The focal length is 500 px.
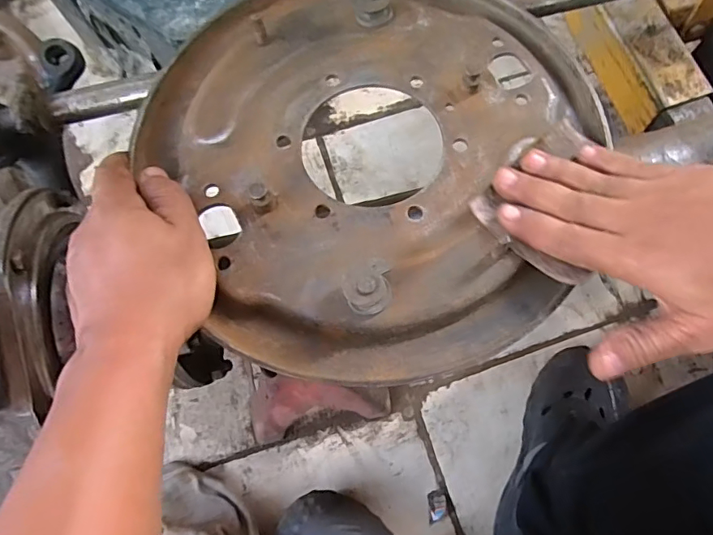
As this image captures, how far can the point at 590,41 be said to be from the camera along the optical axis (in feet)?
2.069

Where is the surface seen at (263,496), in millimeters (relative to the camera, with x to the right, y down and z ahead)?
(-110, 274, 606)

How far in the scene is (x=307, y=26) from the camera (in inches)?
14.08

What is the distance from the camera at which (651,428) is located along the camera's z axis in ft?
1.158

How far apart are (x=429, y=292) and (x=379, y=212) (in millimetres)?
61

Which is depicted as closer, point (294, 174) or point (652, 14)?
point (294, 174)

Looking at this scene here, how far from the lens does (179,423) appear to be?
64.5 centimetres

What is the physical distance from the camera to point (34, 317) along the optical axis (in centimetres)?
30.8

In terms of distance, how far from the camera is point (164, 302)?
0.268 m

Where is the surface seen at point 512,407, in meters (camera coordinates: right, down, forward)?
(0.197, 0.177, 0.610)

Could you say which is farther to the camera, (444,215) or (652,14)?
(652,14)

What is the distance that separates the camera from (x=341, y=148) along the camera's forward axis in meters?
0.754

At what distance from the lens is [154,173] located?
0.319 meters

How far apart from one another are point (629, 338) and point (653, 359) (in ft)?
0.054

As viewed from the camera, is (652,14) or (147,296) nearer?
(147,296)

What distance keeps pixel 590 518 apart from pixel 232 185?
1.310 ft

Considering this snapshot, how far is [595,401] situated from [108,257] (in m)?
0.518

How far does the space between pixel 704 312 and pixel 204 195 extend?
292 millimetres

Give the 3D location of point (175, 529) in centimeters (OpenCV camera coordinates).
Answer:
(-18.5, 27.2, 53.3)

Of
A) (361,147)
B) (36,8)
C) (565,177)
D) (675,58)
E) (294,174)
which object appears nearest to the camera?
(565,177)

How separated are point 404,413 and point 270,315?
0.378m

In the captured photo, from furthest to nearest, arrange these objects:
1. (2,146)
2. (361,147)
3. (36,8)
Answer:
(36,8), (361,147), (2,146)

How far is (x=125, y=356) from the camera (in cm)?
24.7
